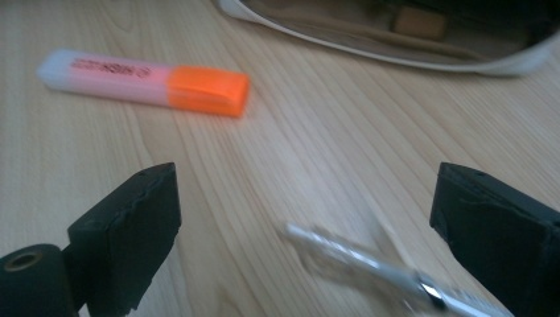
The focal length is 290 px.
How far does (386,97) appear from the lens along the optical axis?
0.16 meters

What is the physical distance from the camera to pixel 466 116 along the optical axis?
0.15m

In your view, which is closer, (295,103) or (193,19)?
(295,103)

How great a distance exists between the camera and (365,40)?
173 millimetres

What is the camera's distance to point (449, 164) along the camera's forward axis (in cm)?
8.2

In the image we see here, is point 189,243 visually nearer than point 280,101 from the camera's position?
Yes

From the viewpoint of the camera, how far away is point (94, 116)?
0.518ft

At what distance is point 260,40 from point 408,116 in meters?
0.10

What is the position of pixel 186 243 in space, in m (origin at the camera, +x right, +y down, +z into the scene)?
(-0.040, 0.037, 0.124)

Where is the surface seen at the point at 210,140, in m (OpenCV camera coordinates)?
(-0.036, -0.009, 0.149)

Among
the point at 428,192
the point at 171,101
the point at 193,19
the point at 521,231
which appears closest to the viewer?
the point at 521,231

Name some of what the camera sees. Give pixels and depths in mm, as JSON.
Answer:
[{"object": "table", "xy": [278, 164], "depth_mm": 141}, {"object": "orange highlighter", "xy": [141, 82], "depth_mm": 151}]

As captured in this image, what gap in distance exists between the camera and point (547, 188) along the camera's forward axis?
0.430ft

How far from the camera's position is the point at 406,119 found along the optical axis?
0.15m

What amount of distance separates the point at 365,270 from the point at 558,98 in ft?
0.48

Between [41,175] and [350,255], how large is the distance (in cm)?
15.3

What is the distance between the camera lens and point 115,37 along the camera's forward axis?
18.9 cm

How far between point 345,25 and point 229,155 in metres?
0.11
